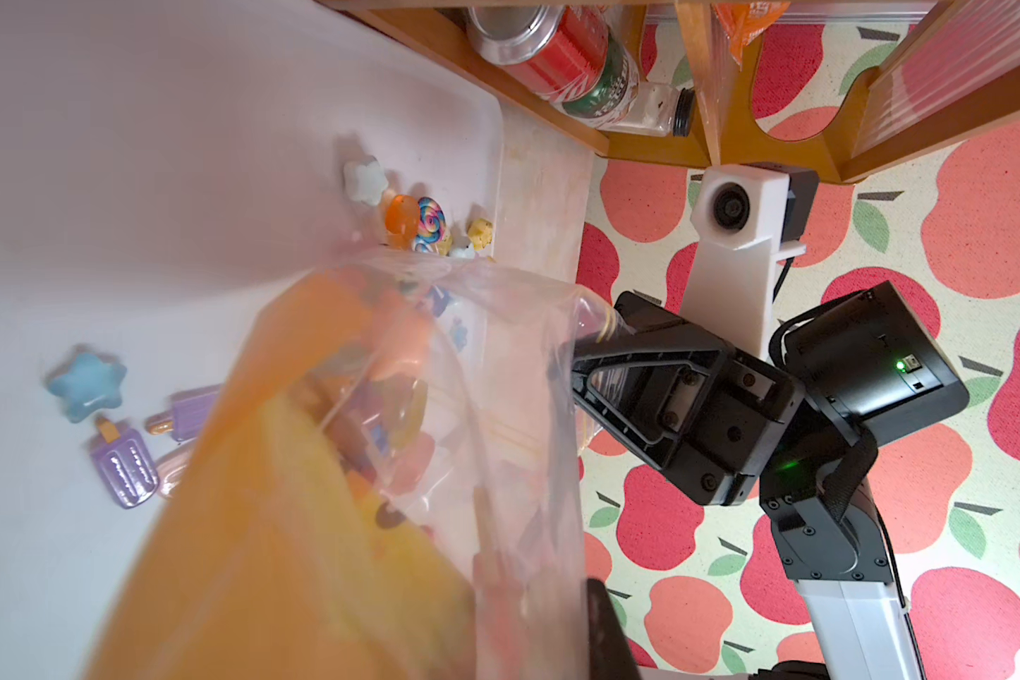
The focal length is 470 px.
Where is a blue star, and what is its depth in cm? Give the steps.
Location: (84, 386)
Edge pixels: (74, 360), (106, 408)
Span in the image = sqrt((106 - 74)**2 + (408 - 360)**2) = 58 px
True span ~ 1.8 cm
Depth = focal length * true span / span in the image = 470 * 1.8 / 58 = 14.6 cm
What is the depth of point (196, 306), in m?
0.182
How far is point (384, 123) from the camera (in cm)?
25.4
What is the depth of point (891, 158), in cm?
36.1
